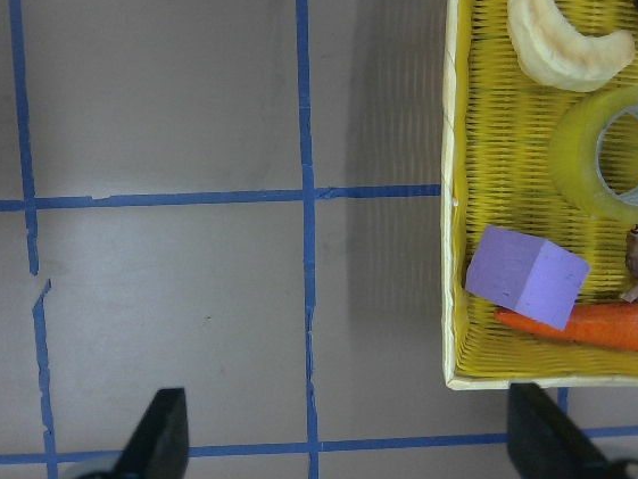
Sideways direction for the roll to reach alignment with the gripper, in image terms: left.
The sideways direction that takes the gripper away from the yellow woven basket at [500, 117] is left.
